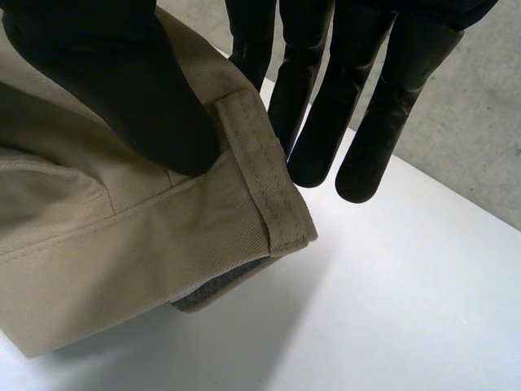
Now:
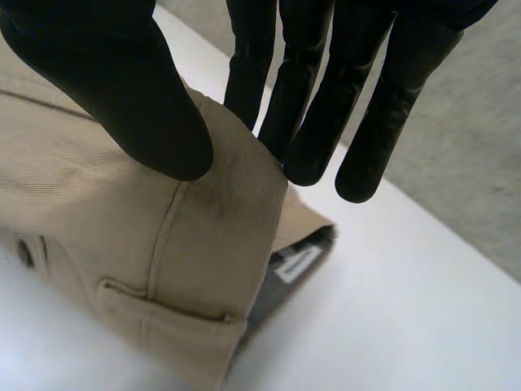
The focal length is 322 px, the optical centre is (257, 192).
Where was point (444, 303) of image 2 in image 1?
[505, 291]
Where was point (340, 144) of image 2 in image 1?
hidden
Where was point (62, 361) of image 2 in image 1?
out of view
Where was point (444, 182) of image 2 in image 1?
[459, 149]
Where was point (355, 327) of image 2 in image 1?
[434, 351]
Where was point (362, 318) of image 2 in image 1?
[437, 336]
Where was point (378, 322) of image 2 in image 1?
[456, 337]
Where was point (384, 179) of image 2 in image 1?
[391, 154]
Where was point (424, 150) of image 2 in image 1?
[433, 116]
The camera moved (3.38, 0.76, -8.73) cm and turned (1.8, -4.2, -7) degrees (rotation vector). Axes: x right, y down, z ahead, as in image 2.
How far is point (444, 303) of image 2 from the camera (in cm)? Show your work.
In image 1: (505, 291)
Lens distortion: small
Without the rotation = (505, 291) rotated by (-1.8, 4.2, 7) degrees = (532, 342)
Shift in x = 532 - 444 = 88 px
Pixels from centre = 532 - 257 = 275 px
Depth = (focal length * move right - pixels from centre * move ahead) / shift = (322 * 3.38 - 275 * (-8.73)) / 88 = (1088.36 - (-2400.75)) / 88 = 3489.11 / 88 = 39.6 cm
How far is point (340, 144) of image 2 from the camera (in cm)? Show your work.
In image 1: hidden, so can't triangulate
Depth ~ 69.1 cm
